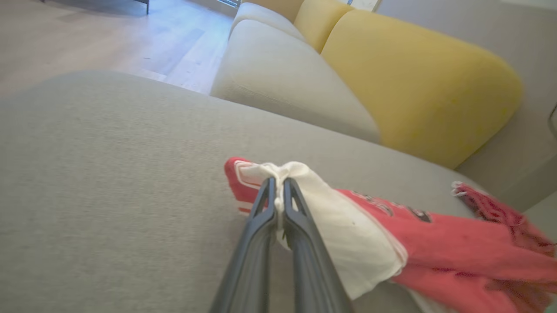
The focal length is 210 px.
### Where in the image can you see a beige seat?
(283, 73)

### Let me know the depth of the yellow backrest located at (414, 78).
699 millimeters

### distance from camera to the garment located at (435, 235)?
207 millimeters

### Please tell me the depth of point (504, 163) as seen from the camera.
657 millimeters

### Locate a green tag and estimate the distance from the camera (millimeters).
Not visible

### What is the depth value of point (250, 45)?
796 millimeters

